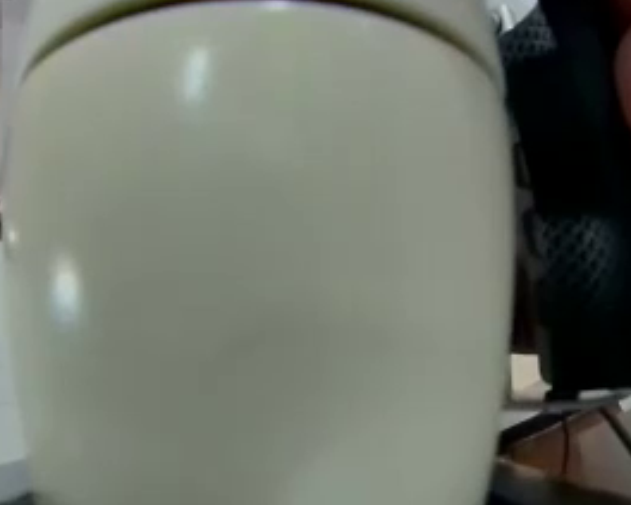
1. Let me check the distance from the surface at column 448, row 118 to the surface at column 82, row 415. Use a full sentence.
As the crow flies, the surface at column 448, row 118 to the surface at column 82, row 415 is 3.7 inches.
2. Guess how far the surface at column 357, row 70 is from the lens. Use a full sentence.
Looking through the camera, the surface at column 357, row 70 is about 2.4 inches away.
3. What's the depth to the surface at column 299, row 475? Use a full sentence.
The surface at column 299, row 475 appears at a camera distance of 2.3 inches.
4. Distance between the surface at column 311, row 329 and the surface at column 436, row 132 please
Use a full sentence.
Measured point to point, the surface at column 311, row 329 and the surface at column 436, row 132 are 1.7 inches apart.
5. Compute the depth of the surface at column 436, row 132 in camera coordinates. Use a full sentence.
In camera coordinates, the surface at column 436, row 132 has a depth of 2.6 inches.
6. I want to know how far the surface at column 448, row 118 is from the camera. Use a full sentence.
Measured from the camera, the surface at column 448, row 118 is 2.7 inches away.
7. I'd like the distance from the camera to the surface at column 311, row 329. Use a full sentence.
In this image, the depth of the surface at column 311, row 329 is roughly 2.3 inches.
